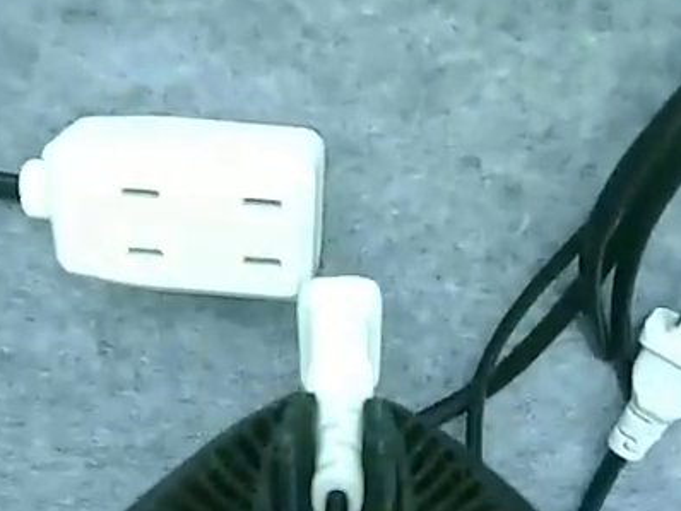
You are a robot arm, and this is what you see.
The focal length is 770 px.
Using depth, how far is the spot at pixel (565, 207) from the outlet block at (187, 204)? Reply in plain English. Estimated: 3.1 in.
Is the spot at pixel (341, 193) or the spot at pixel (23, 409) the nearer one? Reply in plain English. The spot at pixel (341, 193) is closer to the camera.
How far is the white plug at (341, 337) to the spot at pixel (35, 445)? Reply in plain English. 4.0 in
Find the depth of the outlet block at (187, 204). Reply in plain English. Maybe 5.6 in.
How far into the scene is the spot at pixel (81, 470), counting from the camera? Reply in plain English. Around 7.8 in.
Could you estimate how far the white plug at (341, 337) is from the camera? Reply in plain English. That's 5.3 in.
ok so the spot at pixel (35, 445) and the spot at pixel (565, 207), which one is further away from the camera in this shot
Reply in plain English. The more distant is the spot at pixel (35, 445).
How far back from the lens is the spot at pixel (556, 223)? Reply in plain English. 6.5 in from the camera.
